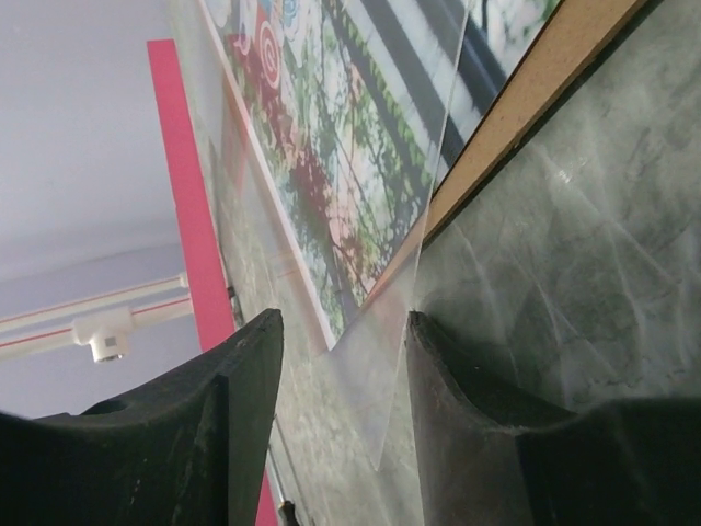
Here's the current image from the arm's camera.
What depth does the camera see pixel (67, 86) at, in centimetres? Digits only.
61.0
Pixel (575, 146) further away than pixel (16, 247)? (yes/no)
No.
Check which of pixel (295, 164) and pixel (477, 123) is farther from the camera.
pixel (295, 164)
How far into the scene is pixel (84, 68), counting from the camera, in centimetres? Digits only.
59.6
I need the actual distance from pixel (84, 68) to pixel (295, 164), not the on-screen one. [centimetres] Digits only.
52.7
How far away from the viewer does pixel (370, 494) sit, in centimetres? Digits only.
25.6
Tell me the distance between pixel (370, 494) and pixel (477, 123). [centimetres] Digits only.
22.2
